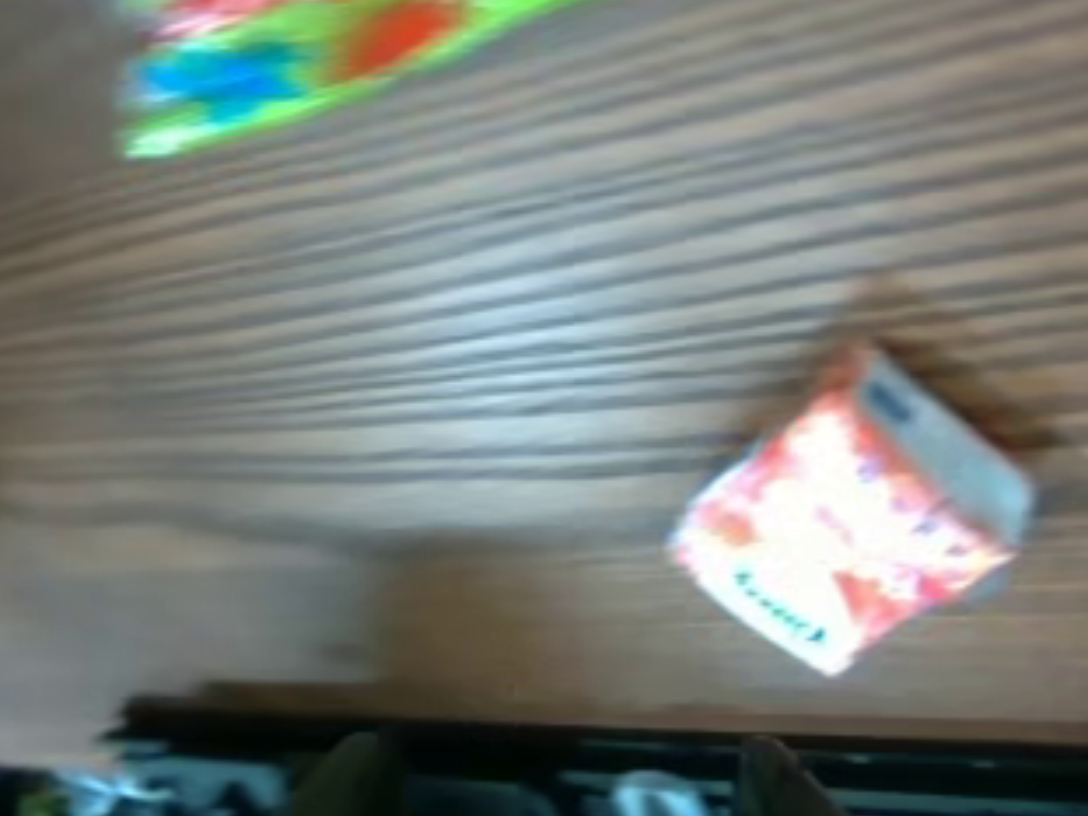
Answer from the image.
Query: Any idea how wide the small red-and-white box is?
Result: about 0.073 m
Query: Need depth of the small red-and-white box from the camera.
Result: about 0.252 m
